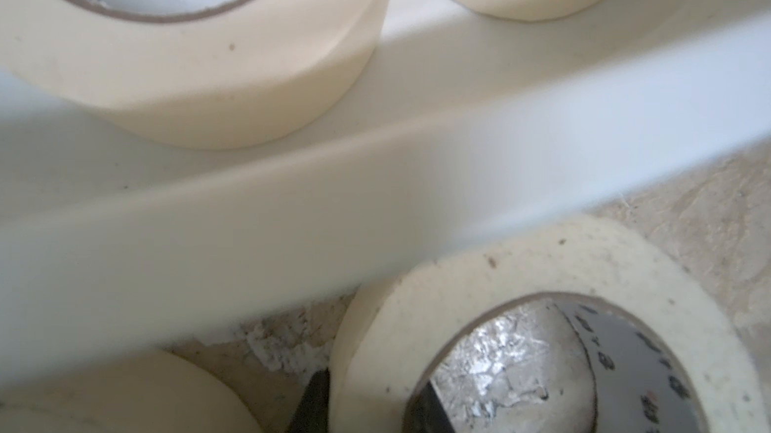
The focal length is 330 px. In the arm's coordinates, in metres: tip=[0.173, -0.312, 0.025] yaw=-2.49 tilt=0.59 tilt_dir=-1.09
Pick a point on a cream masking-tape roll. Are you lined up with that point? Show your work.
Cream masking-tape roll: pixel (202, 25)
Where the gripper would land: (372, 391)
Gap right in the picture ≈ -0.040 m
Gap up in the picture ≈ 0.085 m
Picture right, in the arm's axes = (cos(yaw), sin(yaw)) = (cos(-2.49), sin(-2.49)) = (-0.795, -0.606)
Picture up, in the arm's axes = (-sin(yaw), cos(yaw)) = (0.606, -0.795)
Move = gap right × picture right + gap up × picture up = -0.040 × (-0.795, -0.606) + 0.085 × (0.606, -0.795) = (0.083, -0.043) m
Goal = tip + move = (0.173, -0.312) + (0.083, -0.043) = (0.256, -0.355) m
Distance to move = √(0.083² + (-0.043)²) = 0.093 m
Lined up (within 0.02 m)? 0.093 ≥ 0.02, so no
